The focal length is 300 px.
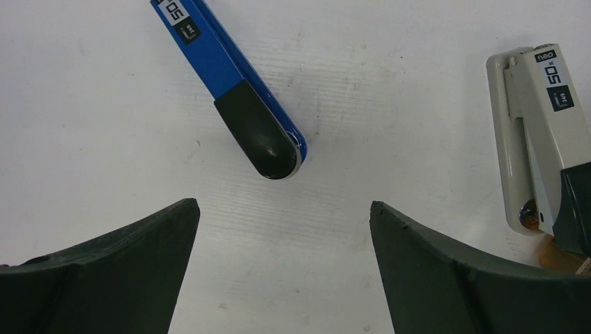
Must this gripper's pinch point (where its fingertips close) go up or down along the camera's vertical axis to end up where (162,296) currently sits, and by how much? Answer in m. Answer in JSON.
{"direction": "down", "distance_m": 0.029}

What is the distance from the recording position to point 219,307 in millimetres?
283

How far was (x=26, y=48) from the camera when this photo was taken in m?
0.232

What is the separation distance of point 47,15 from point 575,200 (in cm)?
39.4

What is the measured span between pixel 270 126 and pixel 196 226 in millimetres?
72

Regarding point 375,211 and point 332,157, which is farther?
point 332,157

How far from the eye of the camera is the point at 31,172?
256 mm

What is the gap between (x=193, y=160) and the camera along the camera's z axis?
25.1 cm

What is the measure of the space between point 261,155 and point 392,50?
133 mm

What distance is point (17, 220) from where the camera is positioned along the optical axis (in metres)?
0.266

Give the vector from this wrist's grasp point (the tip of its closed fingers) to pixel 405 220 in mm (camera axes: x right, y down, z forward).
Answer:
(46, 2, -38)

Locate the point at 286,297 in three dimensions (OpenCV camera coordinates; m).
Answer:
(-0.006, 0.118, 0.279)

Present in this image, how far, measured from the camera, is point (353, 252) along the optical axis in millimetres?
267

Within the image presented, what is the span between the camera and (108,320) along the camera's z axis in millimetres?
78

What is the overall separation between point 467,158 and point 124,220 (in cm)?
29.8

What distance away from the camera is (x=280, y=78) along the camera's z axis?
23.5 cm

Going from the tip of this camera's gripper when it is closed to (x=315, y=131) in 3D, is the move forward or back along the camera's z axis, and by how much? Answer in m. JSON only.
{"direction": "forward", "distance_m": 0.094}

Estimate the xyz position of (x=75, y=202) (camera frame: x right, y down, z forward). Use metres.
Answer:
(-0.191, 0.028, 0.262)

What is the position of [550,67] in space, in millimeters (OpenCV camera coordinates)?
(168, -67, 195)

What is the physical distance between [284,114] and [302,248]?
0.118 metres

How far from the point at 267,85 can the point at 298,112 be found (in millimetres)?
32

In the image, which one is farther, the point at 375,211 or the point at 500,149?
the point at 500,149

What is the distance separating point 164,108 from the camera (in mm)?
241

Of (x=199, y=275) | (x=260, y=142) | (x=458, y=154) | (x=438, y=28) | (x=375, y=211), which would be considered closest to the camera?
(x=375, y=211)

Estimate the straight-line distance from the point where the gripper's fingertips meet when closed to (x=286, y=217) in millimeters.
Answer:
114

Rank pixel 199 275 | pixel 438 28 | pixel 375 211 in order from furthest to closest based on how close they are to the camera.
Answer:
pixel 199 275, pixel 438 28, pixel 375 211
